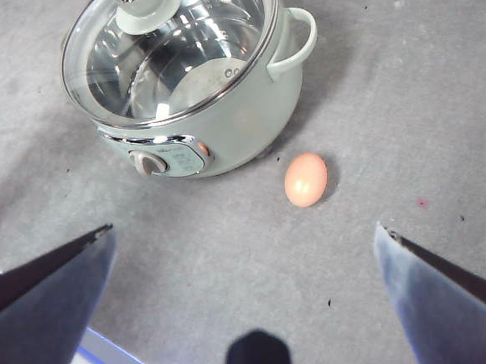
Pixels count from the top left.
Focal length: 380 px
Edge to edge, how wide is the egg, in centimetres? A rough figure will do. Around 4 cm across.
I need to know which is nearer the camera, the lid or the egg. The egg, by the look of it.
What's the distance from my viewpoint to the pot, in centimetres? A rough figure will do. I'd say 38 cm.
